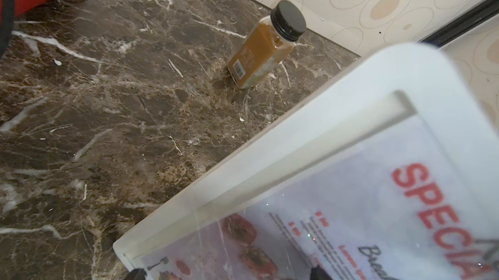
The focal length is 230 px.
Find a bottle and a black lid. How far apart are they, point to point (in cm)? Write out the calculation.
Bottle: pixel (267, 46), depth ≈ 27.4 cm
Black lid: pixel (288, 20), depth ≈ 25.3 cm
Offset across the image ≈ 2.6 cm
Depth offset = 27.4 − 25.3 = 2.1 cm
Distance = √(offset across the image² + depth offset²) = √(2.6² + 2.1²) = 3.3 cm
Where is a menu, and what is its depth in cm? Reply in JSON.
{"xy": [380, 217], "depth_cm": 7.3}
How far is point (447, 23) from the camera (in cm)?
59.2
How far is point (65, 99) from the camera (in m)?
0.212
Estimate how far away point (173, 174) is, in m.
0.241
